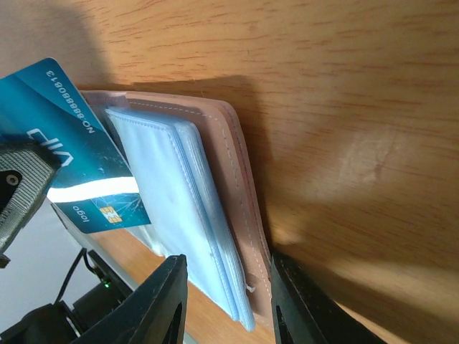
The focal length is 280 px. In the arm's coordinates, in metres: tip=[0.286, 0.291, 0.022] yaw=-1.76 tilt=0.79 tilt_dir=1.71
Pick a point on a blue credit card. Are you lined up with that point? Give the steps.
Blue credit card: at (44, 109)
Spot straight below the gripper: (237, 262)
Offset right in the picture ≈ -0.089 m
Offset up in the picture ≈ 0.034 m
Picture right, in the arm's axes = (cos(yaw), sin(yaw)) = (cos(-1.76), sin(-1.76)) = (-0.188, -0.982)
Picture up, in the arm's axes = (-sin(yaw), cos(yaw)) = (0.982, -0.188)
Move = offset right · picture right + offset up · picture up = -0.089 · (-0.188, -0.982) + 0.034 · (0.982, -0.188) = (0.050, 0.081) m
Goal = tip + move = (0.286, 0.291) + (0.050, 0.081) = (0.336, 0.372) m
Distance to move = √(0.050² + 0.081²) = 0.095 m
Lined up (within 0.02 m)? 0.095 ≥ 0.02, so no
